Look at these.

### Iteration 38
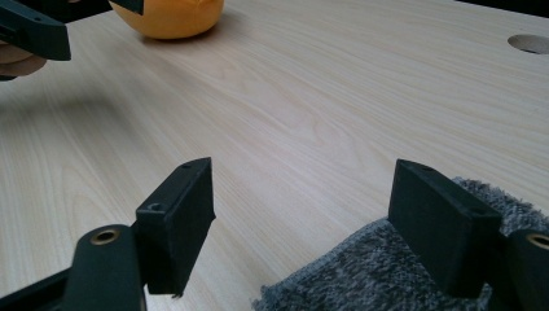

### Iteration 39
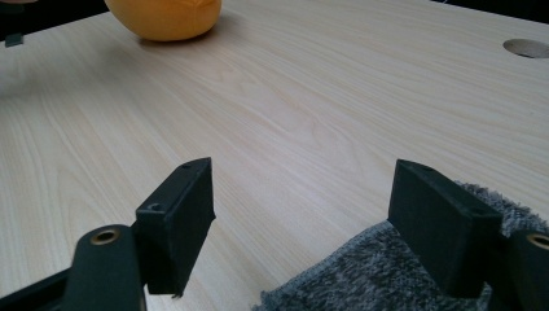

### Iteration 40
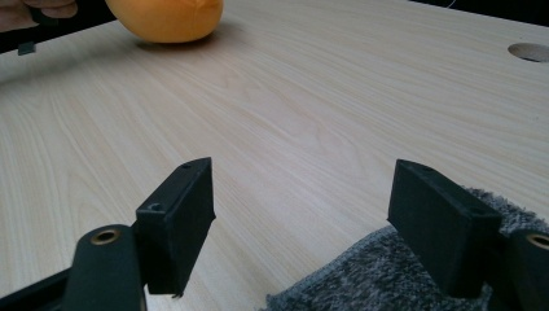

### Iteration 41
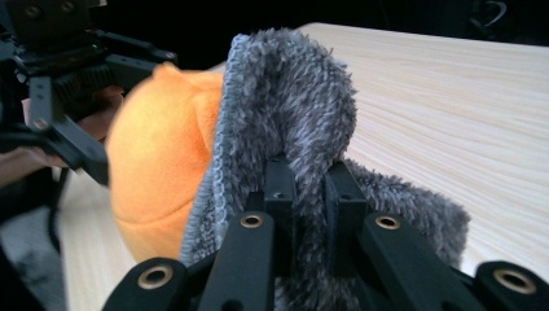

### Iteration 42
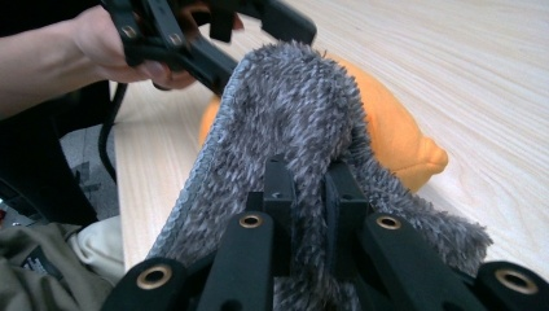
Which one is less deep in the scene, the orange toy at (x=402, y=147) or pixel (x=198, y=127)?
The orange toy at (x=402, y=147)

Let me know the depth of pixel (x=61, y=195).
47 cm

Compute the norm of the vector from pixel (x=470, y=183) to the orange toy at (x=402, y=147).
9 cm

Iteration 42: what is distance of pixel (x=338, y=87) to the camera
10 cm

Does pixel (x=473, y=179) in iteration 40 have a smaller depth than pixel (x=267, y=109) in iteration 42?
No

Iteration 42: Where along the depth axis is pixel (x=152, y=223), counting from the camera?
23 cm

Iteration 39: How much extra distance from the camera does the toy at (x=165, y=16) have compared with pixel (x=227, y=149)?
11 cm

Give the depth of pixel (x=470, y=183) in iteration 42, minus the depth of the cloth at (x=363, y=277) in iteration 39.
7 cm

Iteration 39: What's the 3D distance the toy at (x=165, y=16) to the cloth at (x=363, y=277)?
35 cm

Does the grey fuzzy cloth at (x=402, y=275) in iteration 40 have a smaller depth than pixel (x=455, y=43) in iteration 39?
Yes

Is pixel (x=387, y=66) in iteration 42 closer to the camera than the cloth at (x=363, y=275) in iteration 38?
No

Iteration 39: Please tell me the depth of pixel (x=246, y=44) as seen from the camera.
37 cm

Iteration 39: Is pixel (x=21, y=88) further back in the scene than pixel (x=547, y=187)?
Yes

